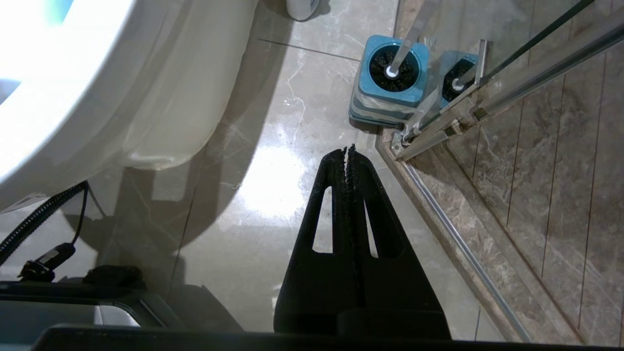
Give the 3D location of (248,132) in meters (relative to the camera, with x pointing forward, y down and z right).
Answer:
(0.643, -0.090, -0.132)

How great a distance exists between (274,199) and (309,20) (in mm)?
393

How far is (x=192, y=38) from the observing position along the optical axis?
1.368 ft

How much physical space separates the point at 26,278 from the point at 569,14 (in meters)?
0.668

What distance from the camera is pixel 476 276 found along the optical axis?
0.584 m

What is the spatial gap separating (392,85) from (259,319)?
0.489 m

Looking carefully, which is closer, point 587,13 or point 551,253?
point 587,13

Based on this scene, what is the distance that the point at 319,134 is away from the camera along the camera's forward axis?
652 millimetres

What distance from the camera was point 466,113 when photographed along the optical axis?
34.3cm

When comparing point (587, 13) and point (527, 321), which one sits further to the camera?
point (527, 321)

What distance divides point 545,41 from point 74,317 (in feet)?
1.758

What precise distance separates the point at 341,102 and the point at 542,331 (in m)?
0.577

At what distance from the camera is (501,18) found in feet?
0.943

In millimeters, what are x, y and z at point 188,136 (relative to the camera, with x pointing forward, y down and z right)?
(568, -72, -226)

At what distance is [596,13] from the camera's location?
0.604 feet

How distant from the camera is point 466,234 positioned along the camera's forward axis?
58.4cm

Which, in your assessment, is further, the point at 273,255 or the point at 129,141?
the point at 273,255

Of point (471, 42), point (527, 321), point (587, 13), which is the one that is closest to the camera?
point (587, 13)

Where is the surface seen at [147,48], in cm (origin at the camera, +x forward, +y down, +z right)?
(29.0, -11.9, -15.4)

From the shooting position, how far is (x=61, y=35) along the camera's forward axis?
235 mm

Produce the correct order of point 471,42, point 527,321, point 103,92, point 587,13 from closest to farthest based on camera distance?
point 587,13
point 103,92
point 471,42
point 527,321

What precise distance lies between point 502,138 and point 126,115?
66.4cm

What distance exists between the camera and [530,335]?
56.4cm
